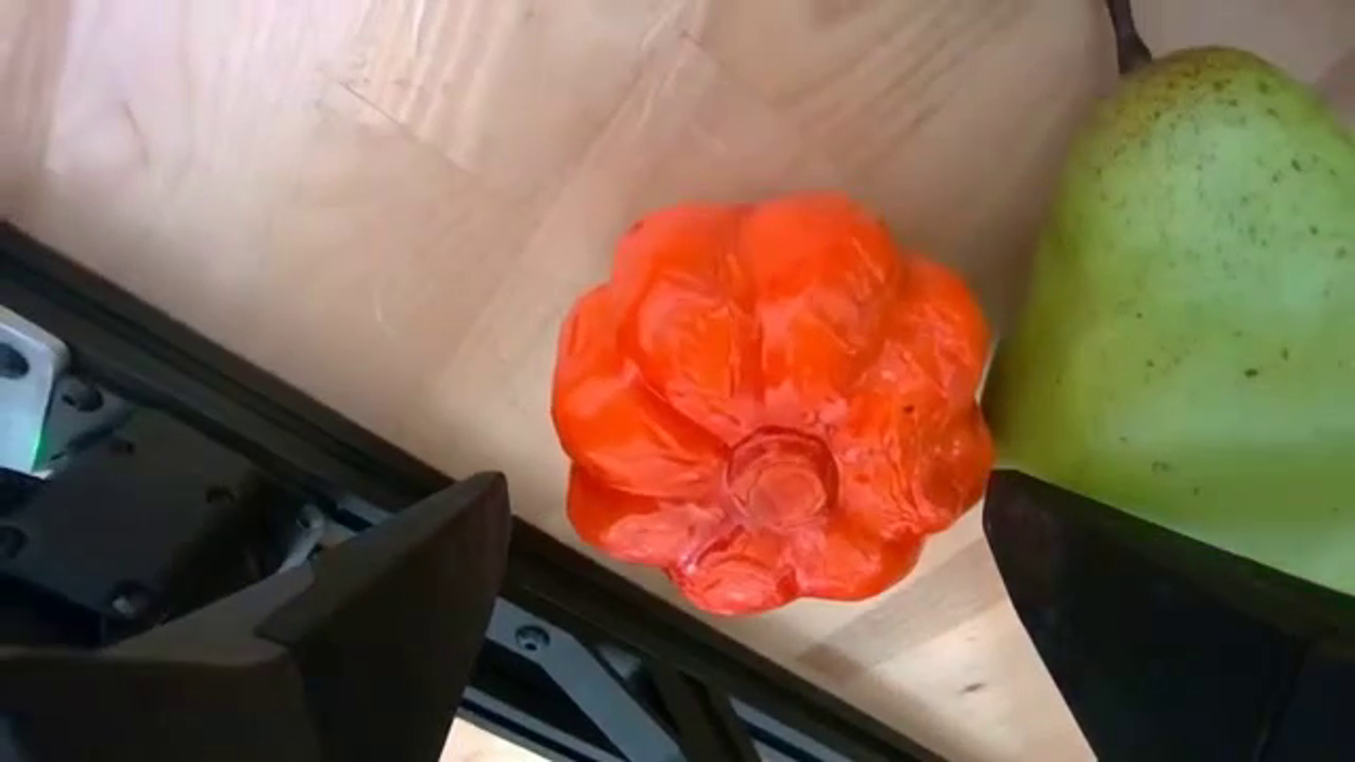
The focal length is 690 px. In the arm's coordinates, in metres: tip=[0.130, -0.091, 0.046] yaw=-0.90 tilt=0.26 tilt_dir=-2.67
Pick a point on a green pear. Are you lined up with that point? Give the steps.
Green pear: at (1207, 318)
Going straight down, the gripper lands at: (746, 506)
Offset right in the picture: about 0.061 m
Offset up in the picture: about 0.033 m
Picture right, in the arm's axes = (cos(yaw), sin(yaw)) = (cos(-0.90), sin(-0.90)) = (0.622, -0.783)
Picture up, in the arm's axes = (-sin(yaw), cos(yaw)) = (0.783, 0.622)
Move = offset right * picture right + offset up * picture up = 0.061 * (0.622, -0.783) + 0.033 * (0.783, 0.622) = (0.064, -0.027) m
Target = tip + move = (0.130, -0.091) + (0.064, -0.027) = (0.194, -0.118) m
Distance to move = sqrt(0.064^2 + (-0.027)^2) = 0.069 m
Lined up (within 0.02 m)? 0.069 >= 0.02, so no
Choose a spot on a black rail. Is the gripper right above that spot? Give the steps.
Black rail: at (191, 360)
Going straight down, the gripper lands at: (746, 506)
Offset right in the picture: about -0.129 m
Offset up in the picture: about -0.007 m, ignoring height (the point only appears above the landing spot because of the viewpoint)
Picture right, in the arm's axes = (cos(yaw), sin(yaw)) = (cos(-0.90), sin(-0.90)) = (0.622, -0.783)
Picture up, in the arm's axes = (-sin(yaw), cos(yaw)) = (0.783, 0.622)
Move = offset right * picture right + offset up * picture up = -0.129 * (0.622, -0.783) + (-0.007) * (0.783, 0.622) = (-0.086, 0.097) m
Target = tip + move = (0.130, -0.091) + (-0.086, 0.097) = (0.044, 0.006) m
Distance to move = sqrt((-0.086)^2 + 0.097^2) = 0.130 m
Lined up (within 0.02 m)? 0.130 >= 0.02, so no
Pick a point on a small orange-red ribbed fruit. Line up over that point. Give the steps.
Small orange-red ribbed fruit: at (773, 403)
Going straight down, the gripper lands at: (746, 506)
Offset right in the picture: about 0.003 m
Offset up in the picture: about 0.023 m
Picture right, in the arm's axes = (cos(yaw), sin(yaw)) = (cos(-0.90), sin(-0.90)) = (0.622, -0.783)
Picture up, in the arm's axes = (-sin(yaw), cos(yaw)) = (0.783, 0.622)
Move = offset right * picture right + offset up * picture up = 0.003 * (0.622, -0.783) + 0.023 * (0.783, 0.622) = (0.020, 0.012) m
Target = tip + move = (0.130, -0.091) + (0.020, 0.012) = (0.150, -0.079) m
Distance to move = sqrt(0.020^2 + 0.012^2) = 0.023 m
Lined up before moving (within 0.02 m)? 0.023 >= 0.02, so no
